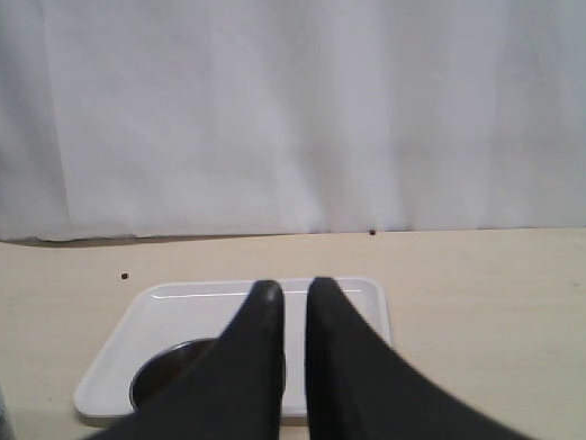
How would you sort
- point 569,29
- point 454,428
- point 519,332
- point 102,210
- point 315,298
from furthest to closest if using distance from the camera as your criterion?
point 102,210 > point 569,29 > point 519,332 > point 315,298 > point 454,428

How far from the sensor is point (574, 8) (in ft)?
1.944

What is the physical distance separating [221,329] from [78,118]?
0.339 m

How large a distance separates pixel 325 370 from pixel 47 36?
0.678 m

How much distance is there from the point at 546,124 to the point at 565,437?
0.376 metres

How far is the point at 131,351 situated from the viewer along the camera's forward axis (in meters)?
0.520

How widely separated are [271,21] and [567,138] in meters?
0.370

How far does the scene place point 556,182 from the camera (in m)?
0.686

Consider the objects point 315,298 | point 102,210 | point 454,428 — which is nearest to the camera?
point 454,428

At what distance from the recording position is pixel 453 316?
54.6cm

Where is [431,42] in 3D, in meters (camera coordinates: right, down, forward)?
(0.154, -0.199, 0.618)

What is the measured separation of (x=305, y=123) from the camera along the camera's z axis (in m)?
0.672

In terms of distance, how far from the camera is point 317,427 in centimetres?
9.7

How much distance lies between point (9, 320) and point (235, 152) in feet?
1.038

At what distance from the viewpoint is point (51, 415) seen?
453 mm

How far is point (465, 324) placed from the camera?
53.3 cm

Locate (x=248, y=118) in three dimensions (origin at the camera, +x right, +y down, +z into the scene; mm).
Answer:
(-55, -124, 673)

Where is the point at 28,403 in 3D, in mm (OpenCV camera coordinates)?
(-221, 153, 469)

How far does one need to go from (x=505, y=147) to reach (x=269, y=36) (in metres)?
0.310

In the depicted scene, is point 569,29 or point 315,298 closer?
point 315,298

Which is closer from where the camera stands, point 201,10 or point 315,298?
point 315,298

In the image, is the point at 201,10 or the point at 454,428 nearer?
the point at 454,428

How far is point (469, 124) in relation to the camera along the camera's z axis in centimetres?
65.9
